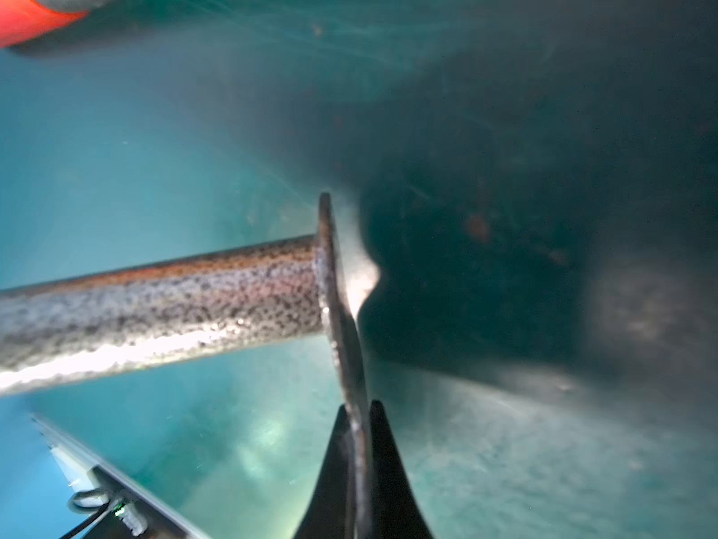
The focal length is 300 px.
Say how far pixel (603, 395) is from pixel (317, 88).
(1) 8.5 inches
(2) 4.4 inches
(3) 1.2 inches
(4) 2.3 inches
(2) 4.4 inches
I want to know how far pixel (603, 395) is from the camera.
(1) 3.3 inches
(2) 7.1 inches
(1) 3.3 inches
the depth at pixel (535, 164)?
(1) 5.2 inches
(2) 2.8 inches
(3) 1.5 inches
(2) 2.8 inches
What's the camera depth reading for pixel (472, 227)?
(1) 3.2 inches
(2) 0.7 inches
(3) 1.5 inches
(1) 3.2 inches
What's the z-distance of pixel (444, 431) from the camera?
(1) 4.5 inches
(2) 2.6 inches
(1) 4.5 inches
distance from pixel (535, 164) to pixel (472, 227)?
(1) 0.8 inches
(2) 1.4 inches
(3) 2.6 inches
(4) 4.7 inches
(1) 0.8 inches
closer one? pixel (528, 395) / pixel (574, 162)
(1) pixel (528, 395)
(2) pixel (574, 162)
(2) pixel (574, 162)
